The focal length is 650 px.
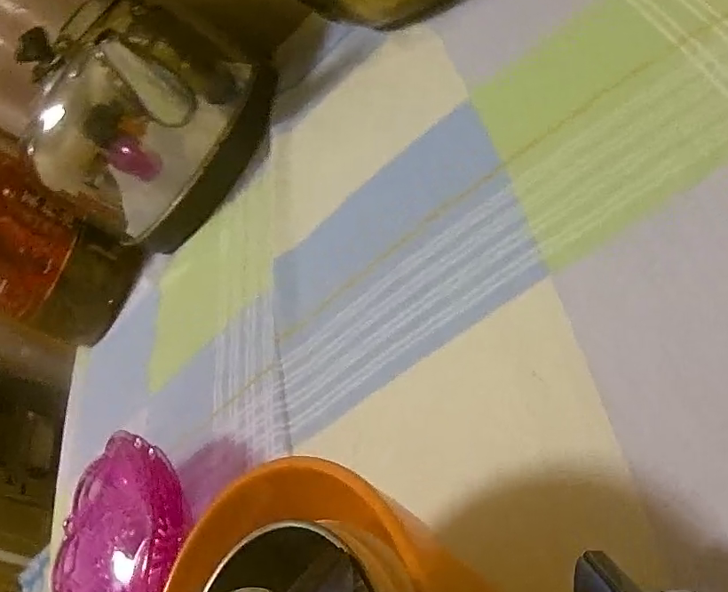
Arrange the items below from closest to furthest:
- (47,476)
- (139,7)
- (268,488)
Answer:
1. (268,488)
2. (139,7)
3. (47,476)

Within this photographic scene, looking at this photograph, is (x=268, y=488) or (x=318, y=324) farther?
(x=318, y=324)

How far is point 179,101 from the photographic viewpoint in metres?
0.517

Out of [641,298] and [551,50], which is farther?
[551,50]

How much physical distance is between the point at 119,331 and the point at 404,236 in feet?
1.398

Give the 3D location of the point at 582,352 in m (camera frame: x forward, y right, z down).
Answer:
(0.225, 0.077, 0.019)

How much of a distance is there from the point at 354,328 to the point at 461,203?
83 millimetres

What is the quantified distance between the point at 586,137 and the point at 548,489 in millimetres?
153

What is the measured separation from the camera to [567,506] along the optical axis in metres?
0.201

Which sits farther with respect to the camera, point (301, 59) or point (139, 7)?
point (301, 59)

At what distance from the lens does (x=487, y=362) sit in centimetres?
25.8

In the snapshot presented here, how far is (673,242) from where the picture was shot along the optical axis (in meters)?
0.216

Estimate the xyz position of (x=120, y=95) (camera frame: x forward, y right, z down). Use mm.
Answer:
(518, -207, -173)

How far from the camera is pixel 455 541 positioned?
0.231m

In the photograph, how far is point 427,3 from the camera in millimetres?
431

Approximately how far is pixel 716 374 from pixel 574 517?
0.065 m

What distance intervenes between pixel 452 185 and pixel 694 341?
166mm

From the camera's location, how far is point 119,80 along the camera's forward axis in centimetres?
50.8

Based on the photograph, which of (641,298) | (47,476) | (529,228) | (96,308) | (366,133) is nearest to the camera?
(641,298)

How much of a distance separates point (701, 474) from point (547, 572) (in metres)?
0.061

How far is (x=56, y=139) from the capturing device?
21.28 inches

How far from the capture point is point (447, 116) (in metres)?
0.365

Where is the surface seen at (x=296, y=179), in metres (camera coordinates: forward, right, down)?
(0.481, -0.051, -0.086)
